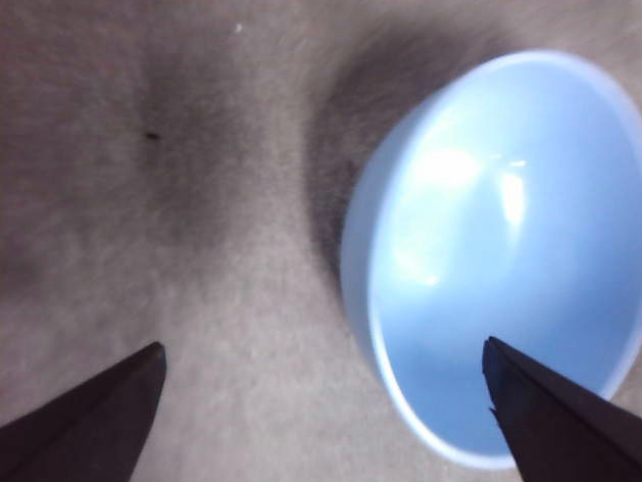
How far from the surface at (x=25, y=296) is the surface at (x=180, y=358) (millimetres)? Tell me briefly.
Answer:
A string stretched from the surface at (x=180, y=358) to the surface at (x=25, y=296) would measure 51 millimetres.
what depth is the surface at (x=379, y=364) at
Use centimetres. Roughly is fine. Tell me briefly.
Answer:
The camera is separated from the surface at (x=379, y=364) by 13 centimetres.
